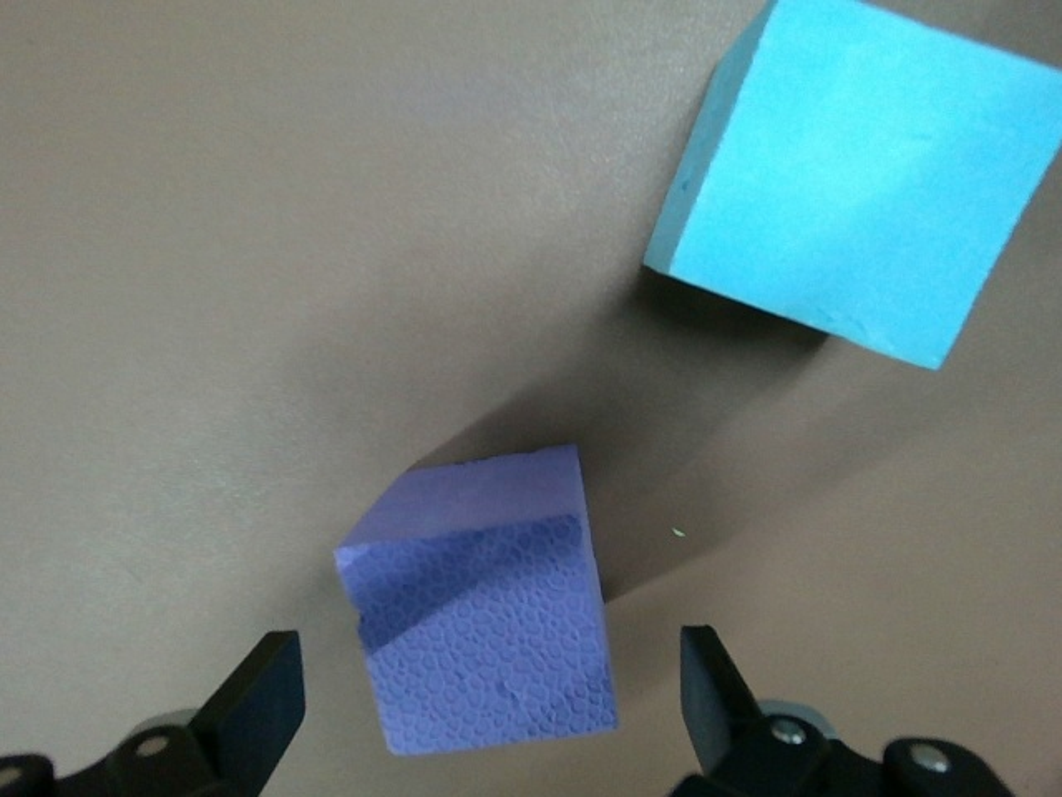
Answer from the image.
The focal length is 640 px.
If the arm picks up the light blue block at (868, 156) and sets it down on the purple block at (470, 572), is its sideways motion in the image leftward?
yes
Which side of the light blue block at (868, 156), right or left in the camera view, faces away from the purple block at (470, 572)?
right
